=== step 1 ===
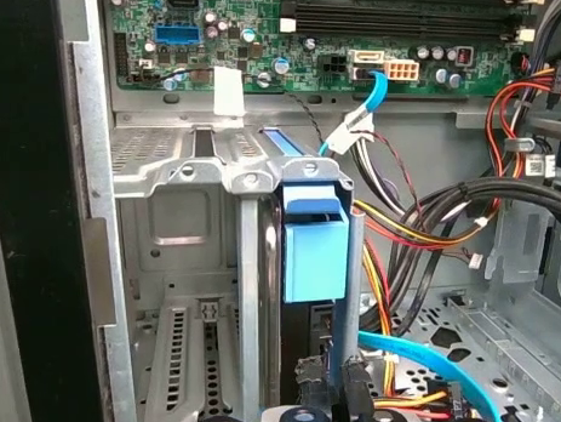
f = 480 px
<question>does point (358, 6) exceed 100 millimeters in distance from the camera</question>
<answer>yes</answer>
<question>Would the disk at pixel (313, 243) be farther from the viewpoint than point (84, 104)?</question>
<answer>yes</answer>
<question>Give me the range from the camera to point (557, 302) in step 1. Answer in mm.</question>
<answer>roughly 293 millimeters</answer>
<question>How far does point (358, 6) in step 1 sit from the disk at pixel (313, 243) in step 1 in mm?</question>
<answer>roughly 168 millimeters</answer>
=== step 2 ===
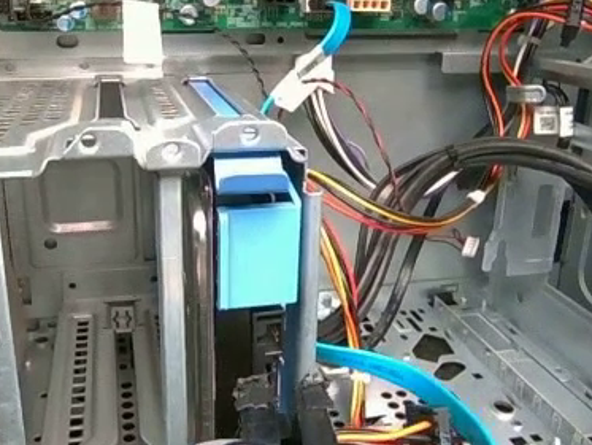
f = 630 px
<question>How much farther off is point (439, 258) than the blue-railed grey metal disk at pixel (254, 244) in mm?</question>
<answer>roughly 208 millimeters</answer>
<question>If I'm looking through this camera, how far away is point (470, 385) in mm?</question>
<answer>roughly 296 millimeters</answer>
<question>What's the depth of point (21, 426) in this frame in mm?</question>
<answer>roughly 144 millimeters</answer>
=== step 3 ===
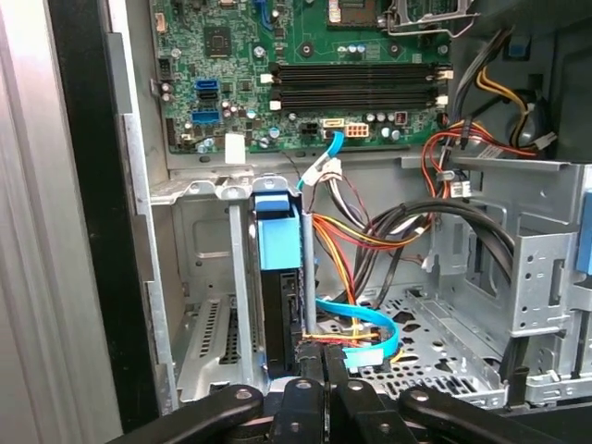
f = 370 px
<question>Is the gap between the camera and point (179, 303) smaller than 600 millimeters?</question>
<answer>yes</answer>
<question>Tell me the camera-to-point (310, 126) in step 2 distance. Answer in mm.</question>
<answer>roughly 304 millimeters</answer>
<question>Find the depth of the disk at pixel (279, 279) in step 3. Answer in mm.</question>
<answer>roughly 196 millimeters</answer>
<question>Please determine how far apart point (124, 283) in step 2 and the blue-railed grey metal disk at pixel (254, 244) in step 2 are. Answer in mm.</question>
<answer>roughly 178 millimeters</answer>
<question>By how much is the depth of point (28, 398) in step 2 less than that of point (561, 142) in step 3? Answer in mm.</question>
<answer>85 millimeters</answer>
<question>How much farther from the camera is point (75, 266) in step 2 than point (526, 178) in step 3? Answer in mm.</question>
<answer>67 millimeters</answer>
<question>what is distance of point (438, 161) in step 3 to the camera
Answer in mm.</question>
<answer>roughly 331 millimeters</answer>
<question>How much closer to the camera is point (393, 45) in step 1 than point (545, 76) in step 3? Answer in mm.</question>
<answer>64 millimeters</answer>
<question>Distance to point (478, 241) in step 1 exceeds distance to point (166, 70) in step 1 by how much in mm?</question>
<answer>roughly 78 millimeters</answer>
